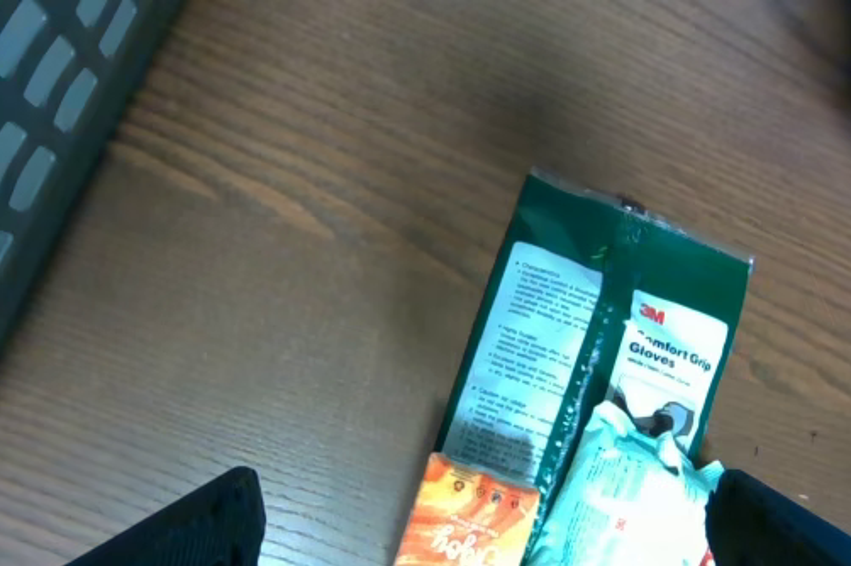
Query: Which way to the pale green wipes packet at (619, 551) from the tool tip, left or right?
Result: right
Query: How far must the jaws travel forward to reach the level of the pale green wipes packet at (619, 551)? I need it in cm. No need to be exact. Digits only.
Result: 10
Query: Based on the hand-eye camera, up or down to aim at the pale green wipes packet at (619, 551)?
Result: down
